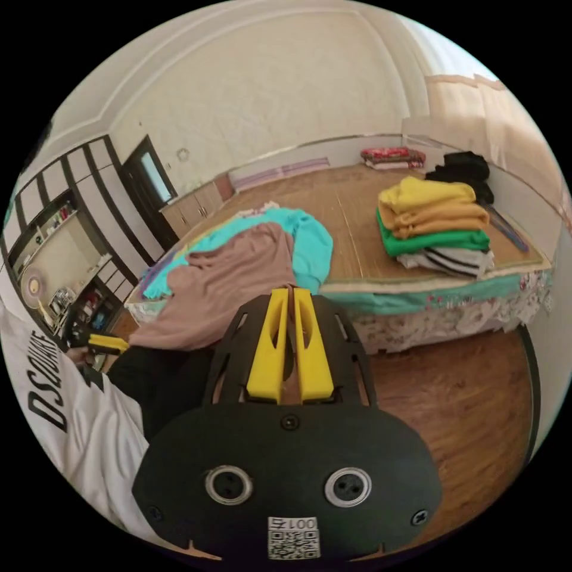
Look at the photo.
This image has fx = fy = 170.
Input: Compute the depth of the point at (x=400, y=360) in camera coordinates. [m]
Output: 0.632 meters
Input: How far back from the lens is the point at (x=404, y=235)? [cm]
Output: 31.1 centimeters
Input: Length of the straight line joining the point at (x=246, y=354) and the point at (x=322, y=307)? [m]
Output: 0.051 meters
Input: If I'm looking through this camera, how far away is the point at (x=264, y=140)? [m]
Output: 1.513 meters
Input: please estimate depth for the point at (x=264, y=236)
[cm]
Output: 52.7 centimeters
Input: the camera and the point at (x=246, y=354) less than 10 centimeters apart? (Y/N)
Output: Y
